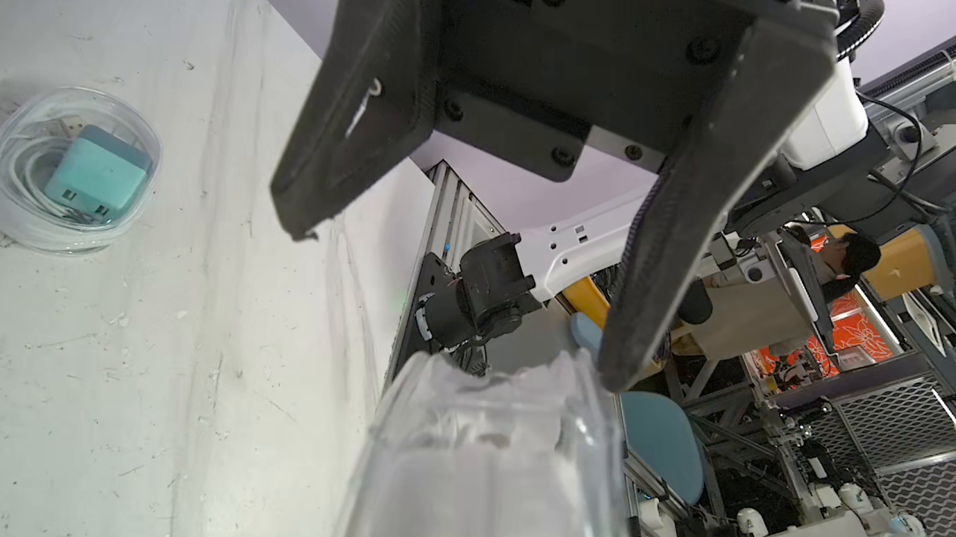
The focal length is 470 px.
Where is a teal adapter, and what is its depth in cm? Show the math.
Pixel: (98, 178)
Endpoints: (78, 212), (121, 140)
Size in the image = √((121 - 78)² + (212 - 140)²) = 84 px
Real size ≈ 5.5 cm
Distance = focal length × real size / size in the image = 470 × 5.5 / 84 = 30.8 cm
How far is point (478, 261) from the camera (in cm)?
48.8
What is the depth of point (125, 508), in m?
0.265
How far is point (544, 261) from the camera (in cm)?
46.7
